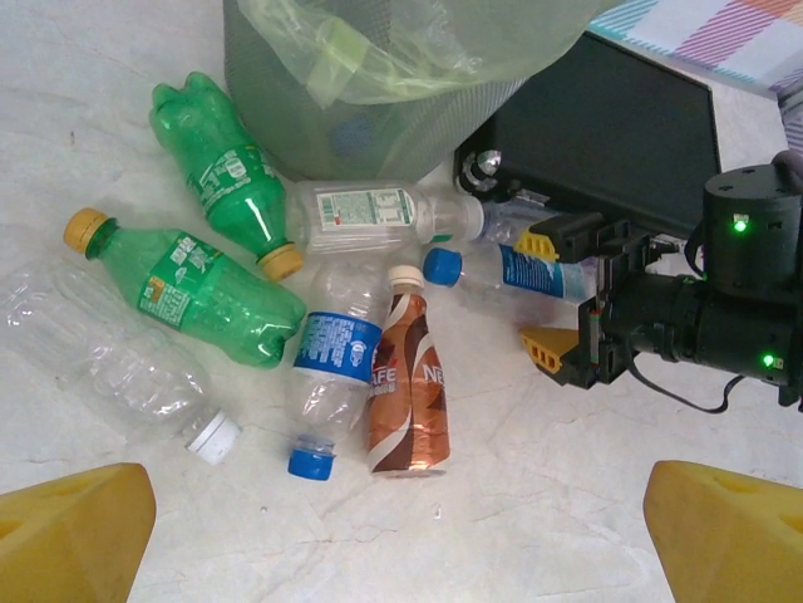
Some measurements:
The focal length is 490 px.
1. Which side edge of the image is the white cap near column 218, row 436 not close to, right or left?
right
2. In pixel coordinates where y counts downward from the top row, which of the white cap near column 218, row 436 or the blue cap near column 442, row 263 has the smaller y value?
the blue cap
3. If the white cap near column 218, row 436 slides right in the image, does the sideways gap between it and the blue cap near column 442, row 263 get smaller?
yes
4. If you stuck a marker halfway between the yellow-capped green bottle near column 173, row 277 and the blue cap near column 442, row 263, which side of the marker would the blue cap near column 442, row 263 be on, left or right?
right
